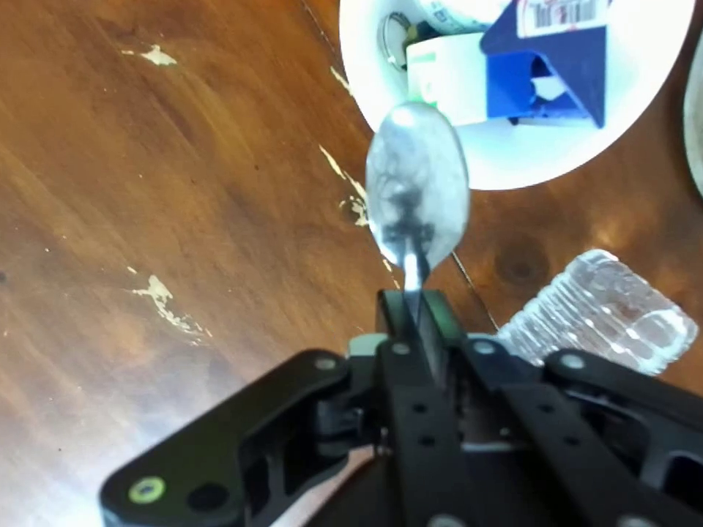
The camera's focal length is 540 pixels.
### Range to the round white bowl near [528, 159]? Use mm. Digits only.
252

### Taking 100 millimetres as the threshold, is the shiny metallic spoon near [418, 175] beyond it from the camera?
yes

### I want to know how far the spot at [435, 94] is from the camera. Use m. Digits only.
0.217

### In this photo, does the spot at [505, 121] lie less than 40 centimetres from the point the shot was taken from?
yes

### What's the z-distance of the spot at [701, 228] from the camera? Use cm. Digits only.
30.2

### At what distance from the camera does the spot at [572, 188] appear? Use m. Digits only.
0.287

